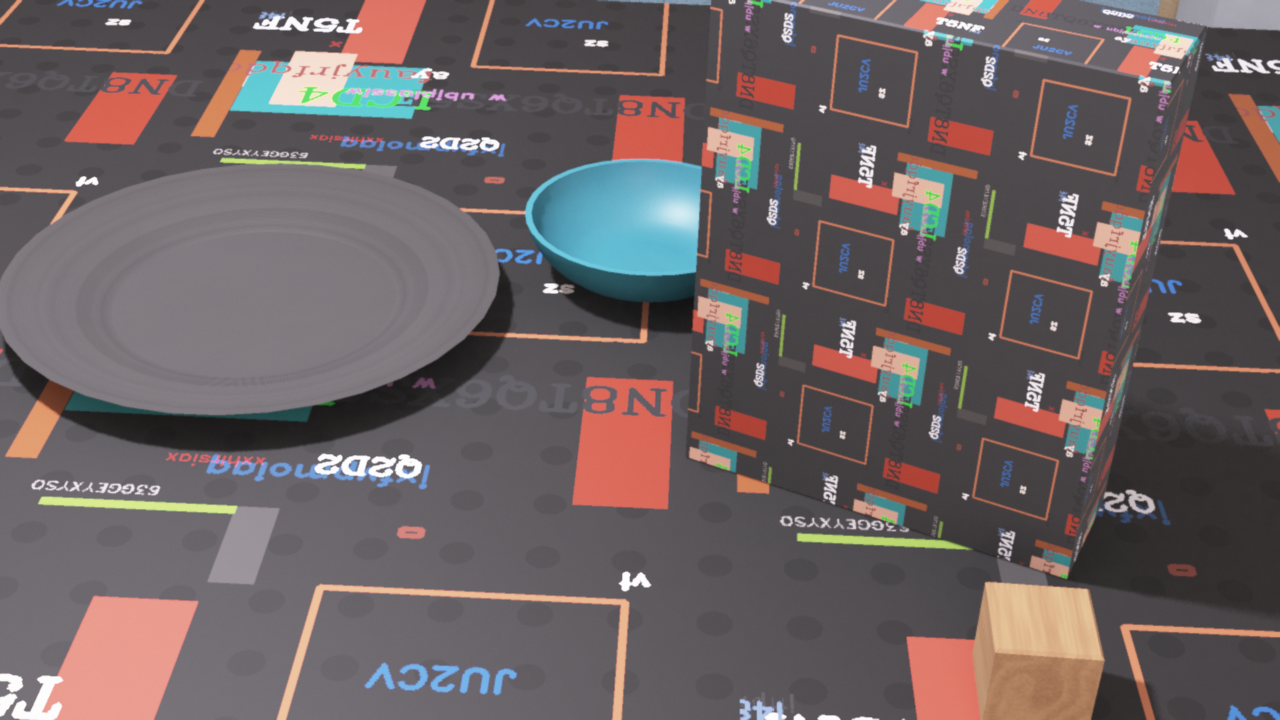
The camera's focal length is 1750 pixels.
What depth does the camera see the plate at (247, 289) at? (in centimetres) 82.3 centimetres
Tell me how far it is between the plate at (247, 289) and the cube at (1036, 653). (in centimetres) 41.8 centimetres
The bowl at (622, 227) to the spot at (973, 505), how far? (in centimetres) 27.7 centimetres
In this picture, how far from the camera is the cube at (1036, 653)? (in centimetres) 58.3 centimetres
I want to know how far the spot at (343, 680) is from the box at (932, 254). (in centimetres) 25.7 centimetres
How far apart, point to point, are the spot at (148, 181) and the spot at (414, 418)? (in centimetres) 23.3 centimetres
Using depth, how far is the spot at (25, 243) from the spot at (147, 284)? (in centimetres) 8.2 centimetres
